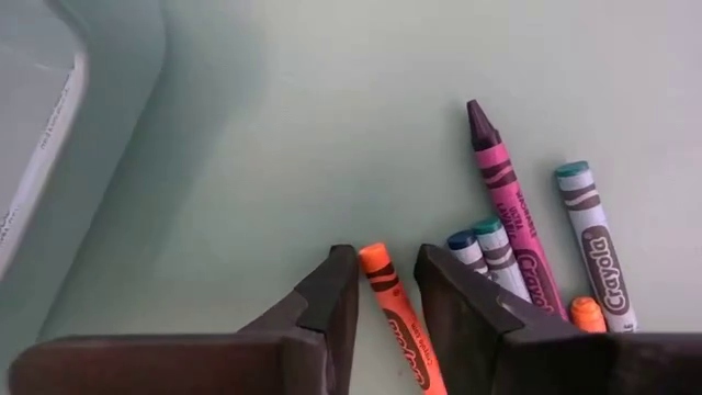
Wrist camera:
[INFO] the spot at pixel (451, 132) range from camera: 9.6 cm
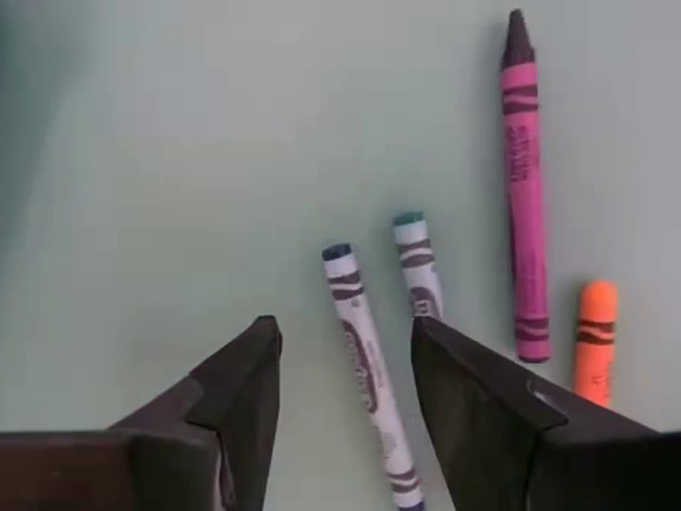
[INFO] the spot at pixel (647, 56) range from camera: 13.7 cm
